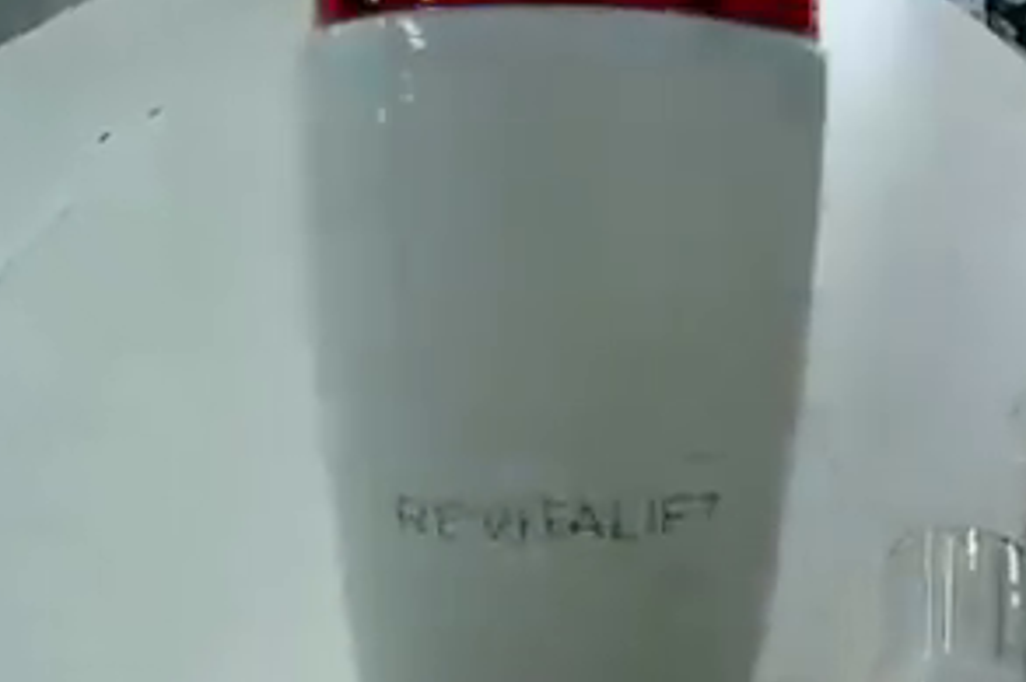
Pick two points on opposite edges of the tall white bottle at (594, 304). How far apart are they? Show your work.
True size ~ 3.7 cm
Edges: (316, 304), (807, 304)
Size in pixels = 807 - 316 = 491 px
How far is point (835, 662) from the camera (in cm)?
14.0
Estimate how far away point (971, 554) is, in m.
0.128
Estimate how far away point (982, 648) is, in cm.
11.0
